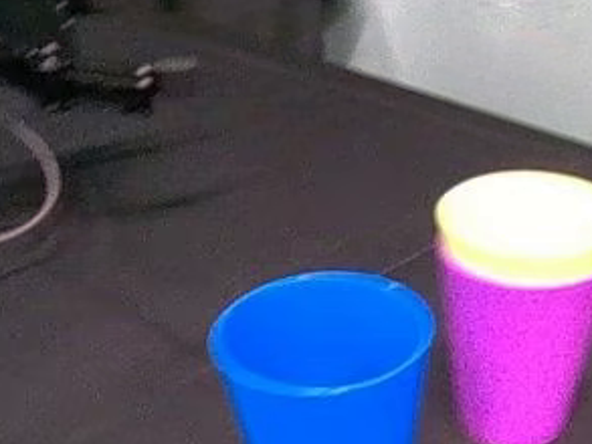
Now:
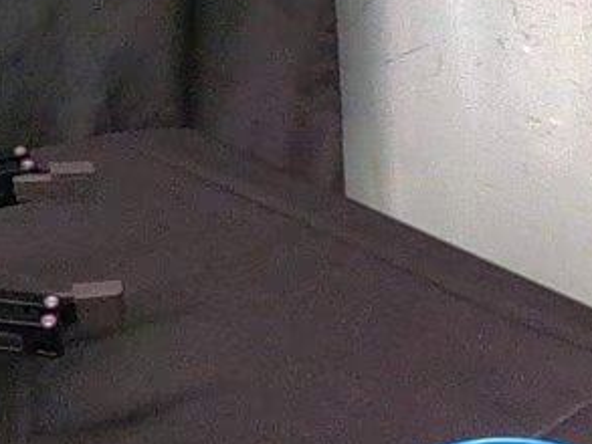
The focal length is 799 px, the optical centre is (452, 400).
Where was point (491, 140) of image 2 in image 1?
[446, 25]
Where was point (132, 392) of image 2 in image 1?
[183, 186]
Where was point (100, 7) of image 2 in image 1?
out of view
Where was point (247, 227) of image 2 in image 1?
[247, 80]
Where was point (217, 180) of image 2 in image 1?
[210, 48]
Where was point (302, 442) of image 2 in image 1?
[329, 212]
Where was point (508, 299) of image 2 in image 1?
[478, 125]
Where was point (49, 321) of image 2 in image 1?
[150, 86]
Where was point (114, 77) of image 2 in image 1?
out of view
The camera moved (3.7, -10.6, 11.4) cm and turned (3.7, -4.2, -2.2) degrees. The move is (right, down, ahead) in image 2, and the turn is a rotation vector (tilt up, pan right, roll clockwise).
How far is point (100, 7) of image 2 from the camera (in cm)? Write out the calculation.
Match in image 1: out of view, so can't triangulate
Depth ≈ 70.3 cm
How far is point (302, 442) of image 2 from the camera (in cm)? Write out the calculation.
Match in image 1: (329, 212)
Lens distortion: small
Corrected for the turn = (329, 212) rotated by (-3.7, 4.2, 2.2) degrees = (396, 264)
Parallax in y = 264 − 442 = -178 px
Pixels from centre = 264 − 400 = -136 px
Depth = (focal length × move down − pixels from centre × move ahead) ÷ parallax = (799 × (-10.6) − (-136) × 11.4) ÷ (-178) = (-8469.4 − (-1550.4)) ÷ (-178) = -6919 ÷ (-178) = 38.9 cm
